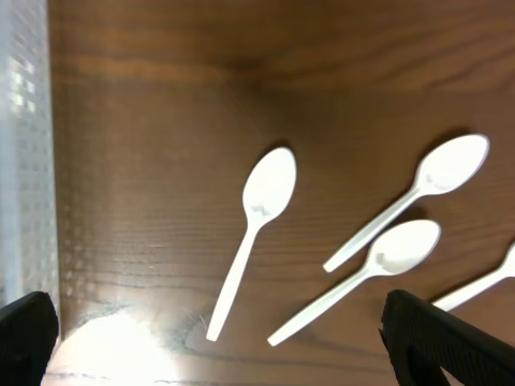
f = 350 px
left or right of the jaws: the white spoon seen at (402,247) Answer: Right.
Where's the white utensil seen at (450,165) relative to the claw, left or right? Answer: Right.
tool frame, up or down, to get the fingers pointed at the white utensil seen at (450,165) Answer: Down.
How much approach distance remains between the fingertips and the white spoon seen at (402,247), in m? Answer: 0.180 m.
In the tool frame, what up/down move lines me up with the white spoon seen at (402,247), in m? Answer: Down: 0.096 m.
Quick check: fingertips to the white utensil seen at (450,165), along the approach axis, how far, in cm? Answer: 21.1 cm.
